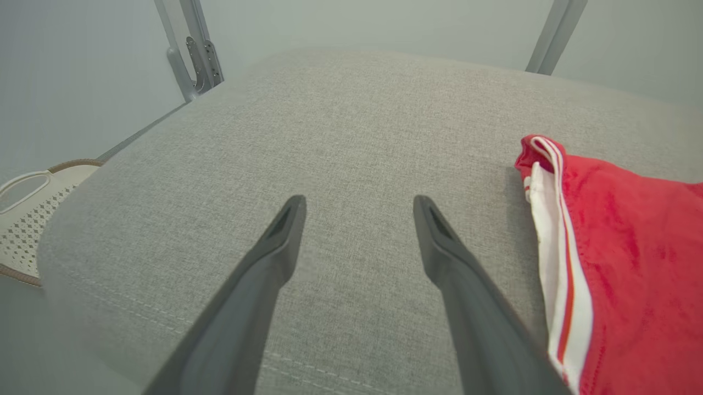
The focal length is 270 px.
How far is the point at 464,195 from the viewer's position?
8.08 inches

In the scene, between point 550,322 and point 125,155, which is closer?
point 550,322

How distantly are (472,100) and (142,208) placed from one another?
342 mm

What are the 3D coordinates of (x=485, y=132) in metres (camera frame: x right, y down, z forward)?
(0.132, -0.054, 0.260)

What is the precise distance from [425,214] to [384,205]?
0.108m

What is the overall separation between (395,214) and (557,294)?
103mm

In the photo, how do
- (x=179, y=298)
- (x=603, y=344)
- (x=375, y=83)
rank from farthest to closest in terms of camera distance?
(x=375, y=83), (x=179, y=298), (x=603, y=344)

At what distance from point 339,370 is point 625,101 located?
463 millimetres

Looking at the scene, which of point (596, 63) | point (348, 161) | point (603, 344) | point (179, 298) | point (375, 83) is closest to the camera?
point (603, 344)

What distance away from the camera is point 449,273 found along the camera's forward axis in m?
0.073

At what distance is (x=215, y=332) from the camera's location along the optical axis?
0.059 metres

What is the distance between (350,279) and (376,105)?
0.653 feet

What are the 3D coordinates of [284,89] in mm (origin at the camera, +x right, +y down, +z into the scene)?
(-84, -121, 328)

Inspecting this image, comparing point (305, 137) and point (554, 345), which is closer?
point (554, 345)

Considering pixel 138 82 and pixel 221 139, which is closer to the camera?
pixel 221 139

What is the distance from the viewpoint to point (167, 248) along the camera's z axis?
0.592 ft

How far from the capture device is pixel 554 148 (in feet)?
0.577

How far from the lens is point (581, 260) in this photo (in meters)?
0.147

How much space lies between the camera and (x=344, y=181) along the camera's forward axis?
214mm

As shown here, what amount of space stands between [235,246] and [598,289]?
0.217 m

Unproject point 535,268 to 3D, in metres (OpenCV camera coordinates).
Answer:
(0.119, 0.053, 0.168)

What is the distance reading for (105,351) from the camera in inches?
6.91

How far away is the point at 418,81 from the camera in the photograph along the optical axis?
13.51 inches
